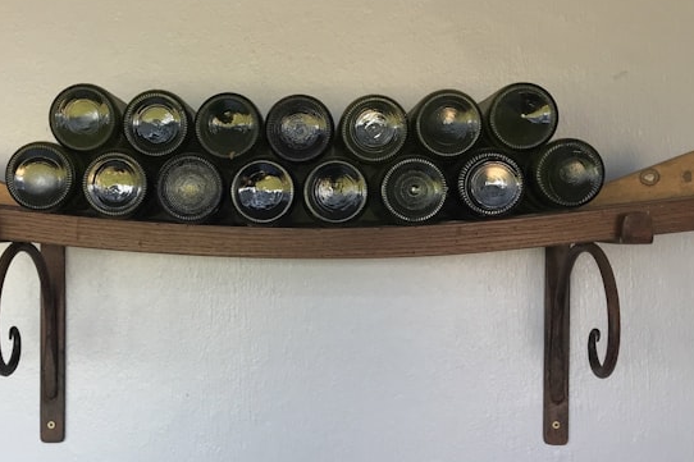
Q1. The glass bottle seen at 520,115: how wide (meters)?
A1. 0.079m, roughly.

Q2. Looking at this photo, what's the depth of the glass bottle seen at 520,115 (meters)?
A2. Looks like 0.896m.

